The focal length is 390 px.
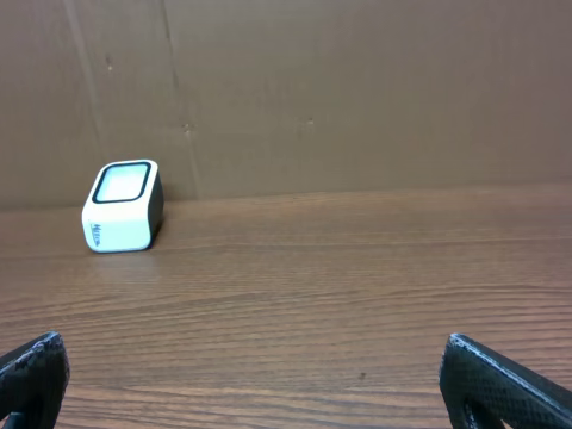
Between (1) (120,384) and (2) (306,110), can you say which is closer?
(1) (120,384)

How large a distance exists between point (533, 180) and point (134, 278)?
598mm

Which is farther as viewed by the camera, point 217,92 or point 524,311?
point 217,92

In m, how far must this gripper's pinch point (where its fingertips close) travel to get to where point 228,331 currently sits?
0.278

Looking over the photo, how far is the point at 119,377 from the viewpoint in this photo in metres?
0.315

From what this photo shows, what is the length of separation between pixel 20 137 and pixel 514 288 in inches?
28.86

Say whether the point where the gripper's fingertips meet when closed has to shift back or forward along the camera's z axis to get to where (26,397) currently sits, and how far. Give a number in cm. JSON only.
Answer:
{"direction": "back", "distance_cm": 1.9}

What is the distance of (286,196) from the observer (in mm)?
633

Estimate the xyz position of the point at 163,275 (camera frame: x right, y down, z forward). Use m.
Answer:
(-0.145, 0.073, 0.447)

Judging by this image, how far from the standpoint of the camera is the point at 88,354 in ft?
1.114

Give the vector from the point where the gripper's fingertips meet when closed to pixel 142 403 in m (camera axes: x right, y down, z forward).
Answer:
(-0.103, 0.113, 0.197)

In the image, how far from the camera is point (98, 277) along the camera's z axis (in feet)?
1.483

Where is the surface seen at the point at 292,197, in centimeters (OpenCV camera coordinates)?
(0.9, -2.8, 62.6)

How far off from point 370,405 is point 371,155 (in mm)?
408

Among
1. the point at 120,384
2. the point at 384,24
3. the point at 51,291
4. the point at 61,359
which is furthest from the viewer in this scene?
the point at 384,24

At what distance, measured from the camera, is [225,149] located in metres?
0.615

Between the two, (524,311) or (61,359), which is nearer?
(61,359)

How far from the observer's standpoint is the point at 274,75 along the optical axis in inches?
22.25

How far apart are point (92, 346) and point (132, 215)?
7.19 inches

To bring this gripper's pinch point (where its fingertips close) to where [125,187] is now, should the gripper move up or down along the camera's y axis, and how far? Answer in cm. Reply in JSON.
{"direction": "up", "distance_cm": 7.1}

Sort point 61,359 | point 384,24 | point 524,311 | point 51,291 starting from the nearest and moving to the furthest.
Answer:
1. point 61,359
2. point 524,311
3. point 51,291
4. point 384,24

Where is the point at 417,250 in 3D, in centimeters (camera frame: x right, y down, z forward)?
(15.2, 4.2, 46.5)

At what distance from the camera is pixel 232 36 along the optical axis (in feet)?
1.780

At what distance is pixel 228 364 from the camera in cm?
32.4

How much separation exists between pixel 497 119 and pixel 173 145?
491 millimetres

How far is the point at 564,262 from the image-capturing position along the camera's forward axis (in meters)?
0.429

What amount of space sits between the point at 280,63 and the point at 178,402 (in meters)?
0.457
